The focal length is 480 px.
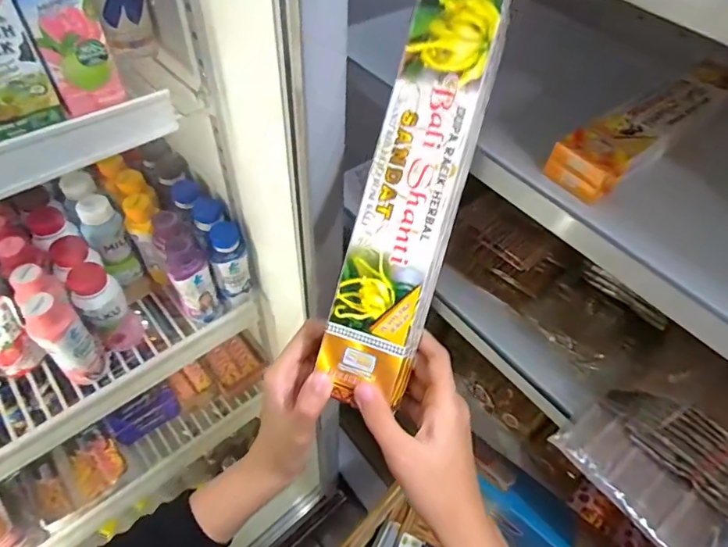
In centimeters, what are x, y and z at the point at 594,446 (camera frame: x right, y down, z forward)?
(25.5, 19.2, 52.9)

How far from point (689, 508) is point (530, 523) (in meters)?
0.201

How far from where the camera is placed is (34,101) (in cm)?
39.6

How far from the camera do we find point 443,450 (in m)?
0.308

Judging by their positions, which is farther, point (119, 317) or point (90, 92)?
point (119, 317)

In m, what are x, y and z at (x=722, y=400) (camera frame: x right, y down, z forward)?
(0.374, 0.132, 0.497)

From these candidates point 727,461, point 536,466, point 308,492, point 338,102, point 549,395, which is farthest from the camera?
point 308,492

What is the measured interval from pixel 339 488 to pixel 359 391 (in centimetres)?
97.4

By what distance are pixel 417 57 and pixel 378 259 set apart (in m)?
0.135

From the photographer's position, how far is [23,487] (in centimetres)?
78.2

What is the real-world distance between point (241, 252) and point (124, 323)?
178 millimetres

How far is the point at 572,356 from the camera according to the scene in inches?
22.53

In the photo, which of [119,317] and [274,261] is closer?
[119,317]

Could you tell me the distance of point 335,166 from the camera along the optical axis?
389 millimetres

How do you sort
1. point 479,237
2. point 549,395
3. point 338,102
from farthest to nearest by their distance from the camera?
point 479,237, point 549,395, point 338,102

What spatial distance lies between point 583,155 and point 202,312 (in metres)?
0.493

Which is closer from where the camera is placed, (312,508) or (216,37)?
(216,37)

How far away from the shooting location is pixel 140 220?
0.623m

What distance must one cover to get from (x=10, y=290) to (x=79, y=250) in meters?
0.086

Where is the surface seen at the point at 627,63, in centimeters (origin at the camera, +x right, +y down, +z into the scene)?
(42.2, -33.6, 76.4)

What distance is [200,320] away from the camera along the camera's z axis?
661 mm

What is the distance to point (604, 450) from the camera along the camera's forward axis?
0.530 m

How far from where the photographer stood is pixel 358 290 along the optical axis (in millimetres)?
318
